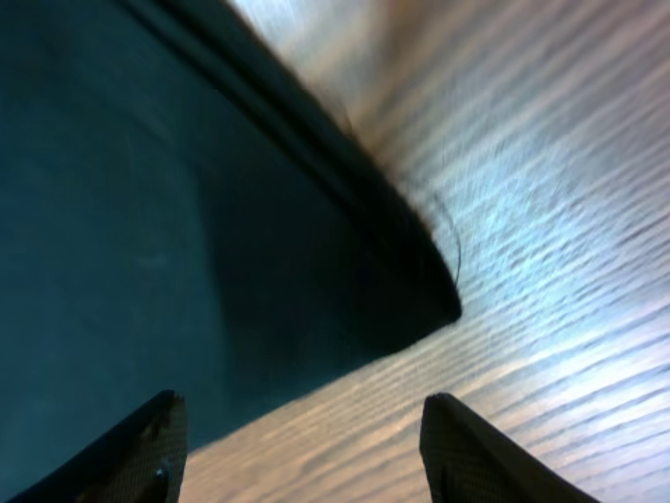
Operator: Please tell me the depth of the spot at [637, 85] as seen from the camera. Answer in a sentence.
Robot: The camera sees the spot at [637, 85] at a depth of 9.1 cm.
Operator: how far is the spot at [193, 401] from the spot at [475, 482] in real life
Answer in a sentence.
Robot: The spot at [475, 482] and the spot at [193, 401] sit about 11.5 cm from each other.
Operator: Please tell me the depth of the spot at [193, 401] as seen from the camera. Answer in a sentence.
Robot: In this image, the depth of the spot at [193, 401] is roughly 15.8 cm.
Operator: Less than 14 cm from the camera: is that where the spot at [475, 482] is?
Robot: yes
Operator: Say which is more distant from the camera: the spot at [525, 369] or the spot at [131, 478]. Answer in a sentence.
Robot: Depth comparison of the spot at [525, 369] and the spot at [131, 478]: the farther is the spot at [525, 369].
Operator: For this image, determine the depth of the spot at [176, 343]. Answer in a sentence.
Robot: The spot at [176, 343] appears at a camera distance of 14.1 cm.
